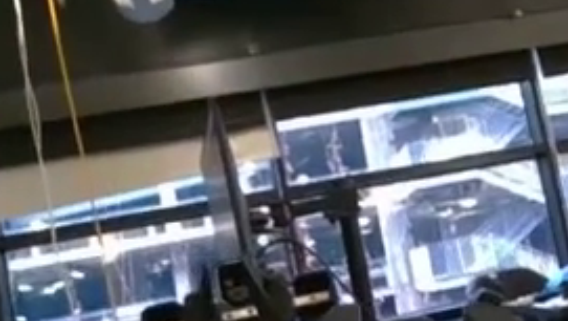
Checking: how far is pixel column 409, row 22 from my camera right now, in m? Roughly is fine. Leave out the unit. 3.9
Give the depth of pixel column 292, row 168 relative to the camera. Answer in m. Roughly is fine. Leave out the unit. 3.8
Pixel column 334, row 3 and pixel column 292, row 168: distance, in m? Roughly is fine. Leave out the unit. 1.0
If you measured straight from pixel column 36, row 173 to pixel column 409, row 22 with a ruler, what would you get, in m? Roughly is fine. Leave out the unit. 2.2
